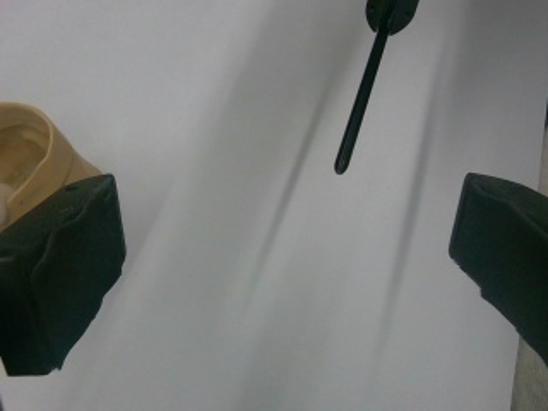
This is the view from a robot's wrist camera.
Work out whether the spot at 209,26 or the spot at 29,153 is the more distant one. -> From the camera's viewpoint, the farther of the spot at 209,26 and the spot at 29,153 is the spot at 209,26.
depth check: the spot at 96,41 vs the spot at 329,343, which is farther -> Of the spot at 96,41 and the spot at 329,343, the camera is farther from the spot at 96,41.
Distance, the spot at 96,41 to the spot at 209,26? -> The actual distance between the spot at 96,41 and the spot at 209,26 is close to 10.4 cm.
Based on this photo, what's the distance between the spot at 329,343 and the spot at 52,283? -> distance from the spot at 329,343 to the spot at 52,283 is roughly 17.8 cm
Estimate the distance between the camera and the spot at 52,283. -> The depth at the spot at 52,283 is 6.5 cm.
